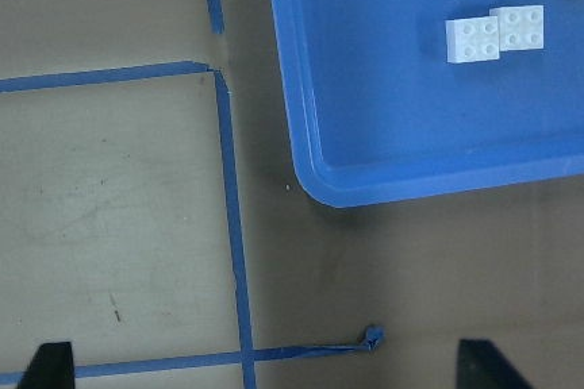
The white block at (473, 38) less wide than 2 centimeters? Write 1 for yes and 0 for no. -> 0
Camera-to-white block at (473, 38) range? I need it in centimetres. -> Estimated at 46.2 centimeters.
